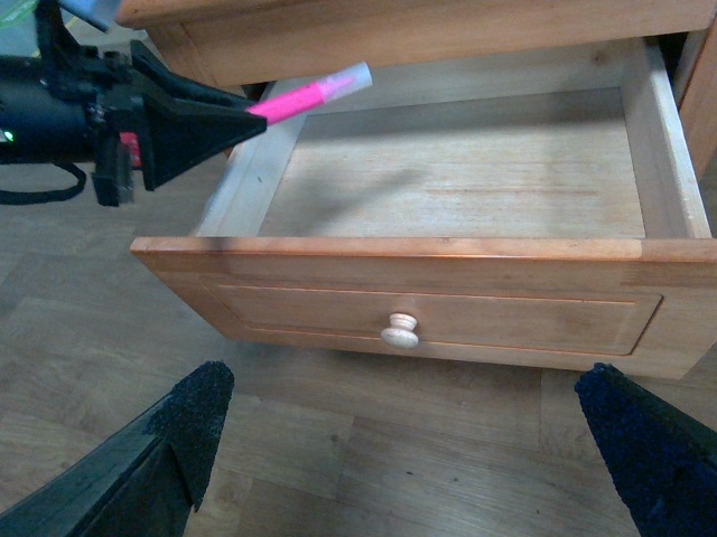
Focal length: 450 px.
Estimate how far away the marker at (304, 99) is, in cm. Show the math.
True span ≈ 8.1 cm
Edges: (260, 117), (370, 73)
Apparent span = √((370 − 260)² + (117 − 73)²) = 118 px
Distance = focal length × true span / apparent span = 450 × 8.1 / 118 = 30.9 cm
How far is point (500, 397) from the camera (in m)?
0.58
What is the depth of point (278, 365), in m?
0.71
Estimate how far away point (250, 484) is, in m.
0.61
